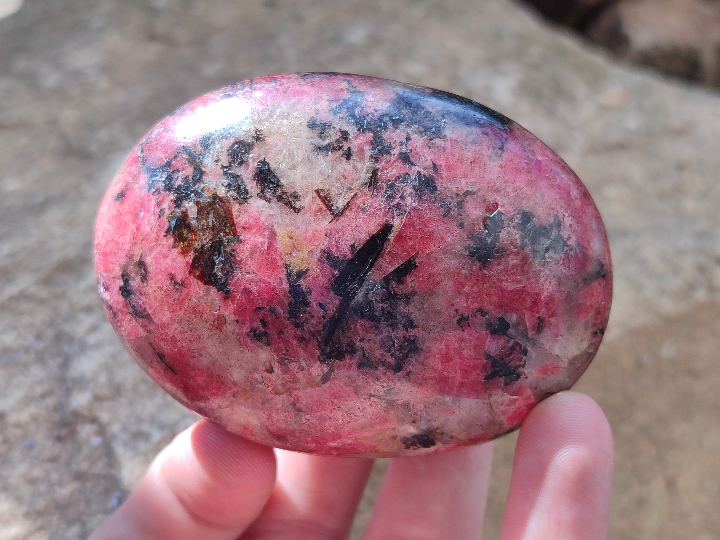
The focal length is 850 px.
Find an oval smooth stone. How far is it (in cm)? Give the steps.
Pixel: (354, 264)
Endpoints: (99, 232), (610, 297)
Apparent size = √((610 - 99)² + (297 - 232)²) = 515 px
True size ≈ 8.5 cm
Depth = focal length × true size / apparent size = 850 × 8.5 / 515 = 14.0 cm
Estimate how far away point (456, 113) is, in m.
0.147
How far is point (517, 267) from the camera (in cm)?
13.8
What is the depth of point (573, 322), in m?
0.143
